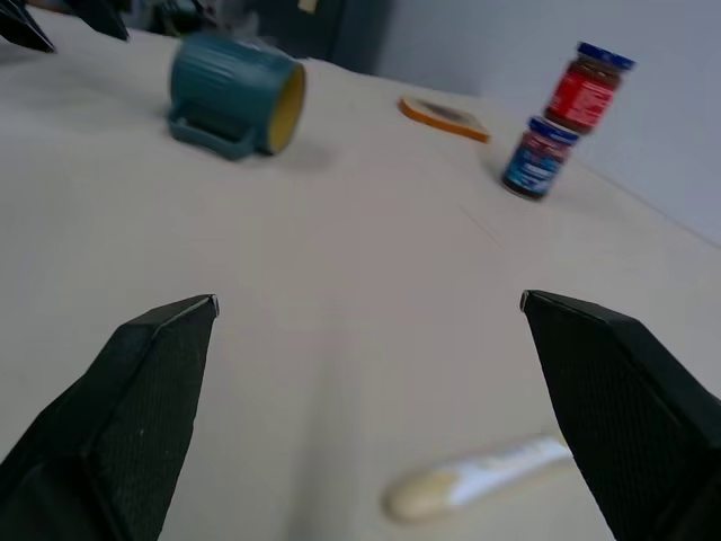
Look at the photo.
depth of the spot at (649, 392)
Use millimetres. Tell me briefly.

The distance between the lens and the spot at (649, 392) is 63 millimetres.

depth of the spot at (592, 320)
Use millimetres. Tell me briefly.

The distance between the lens and the spot at (592, 320) is 78 millimetres.

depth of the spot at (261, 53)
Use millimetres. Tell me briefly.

The distance between the lens and the spot at (261, 53) is 361 millimetres.

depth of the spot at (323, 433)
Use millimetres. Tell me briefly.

The distance between the lens and the spot at (323, 433) is 186 millimetres.

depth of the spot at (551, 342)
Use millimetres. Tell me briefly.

The distance between the lens and the spot at (551, 342) is 91 millimetres.

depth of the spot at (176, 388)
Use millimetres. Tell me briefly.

The distance between the lens and the spot at (176, 388) is 77 millimetres.

